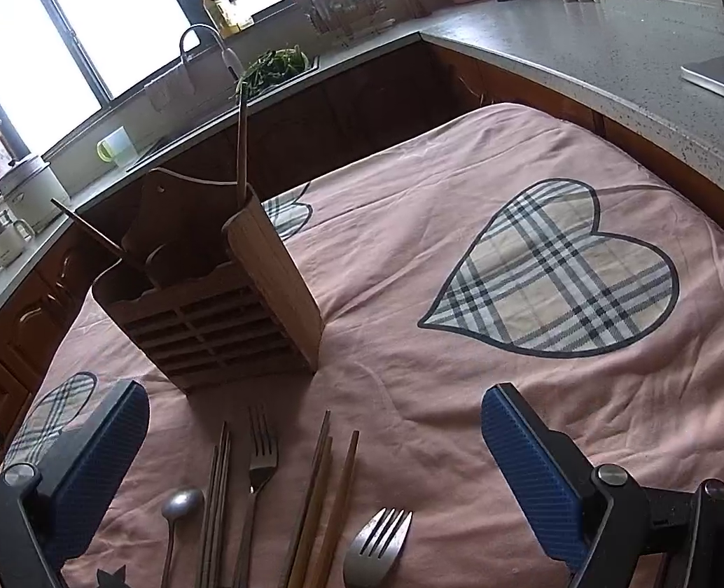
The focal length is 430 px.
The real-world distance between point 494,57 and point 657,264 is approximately 56.6 centimetres.
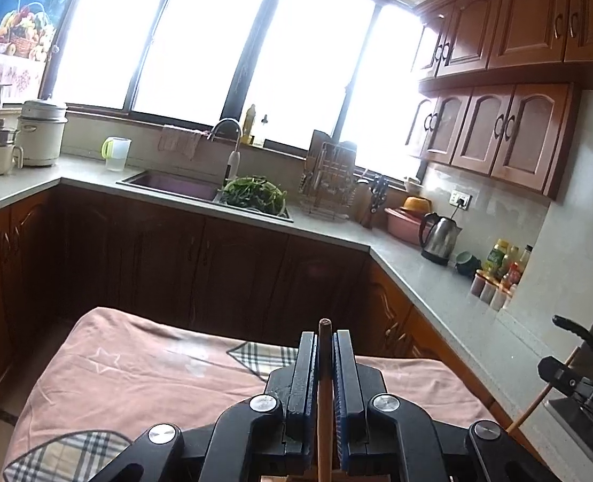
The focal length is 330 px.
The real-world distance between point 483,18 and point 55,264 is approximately 225.7 centimetres.
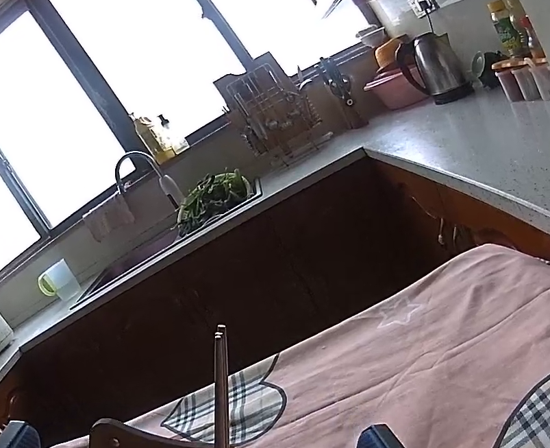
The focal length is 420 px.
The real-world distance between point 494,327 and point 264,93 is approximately 136.4 centimetres.
